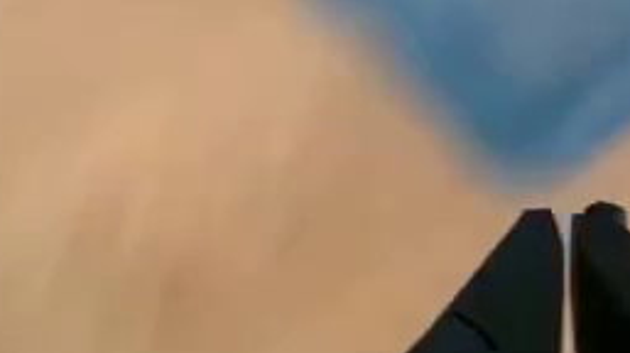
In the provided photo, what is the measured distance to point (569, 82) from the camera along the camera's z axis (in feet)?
0.871

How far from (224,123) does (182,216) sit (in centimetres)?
3.4

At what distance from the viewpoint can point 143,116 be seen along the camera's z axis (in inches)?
10.92

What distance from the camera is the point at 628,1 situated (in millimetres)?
261

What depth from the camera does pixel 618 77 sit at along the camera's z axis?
0.263m

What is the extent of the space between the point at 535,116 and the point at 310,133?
78 mm

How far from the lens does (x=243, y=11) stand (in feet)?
0.891

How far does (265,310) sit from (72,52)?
0.106 m

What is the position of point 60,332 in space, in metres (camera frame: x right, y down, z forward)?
(-0.080, 0.049, 0.286)

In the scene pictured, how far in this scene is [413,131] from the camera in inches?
10.69

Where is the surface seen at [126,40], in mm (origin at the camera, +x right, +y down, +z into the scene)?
(-60, -45, 275)

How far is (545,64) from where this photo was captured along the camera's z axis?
0.872 ft

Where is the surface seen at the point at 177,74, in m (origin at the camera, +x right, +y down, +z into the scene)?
(-0.044, -0.034, 0.275)

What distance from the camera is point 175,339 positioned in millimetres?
284

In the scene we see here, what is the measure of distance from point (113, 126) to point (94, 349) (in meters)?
0.073

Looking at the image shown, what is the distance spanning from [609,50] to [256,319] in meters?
0.152

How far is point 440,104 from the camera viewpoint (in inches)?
10.61

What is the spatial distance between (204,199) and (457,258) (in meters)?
0.087
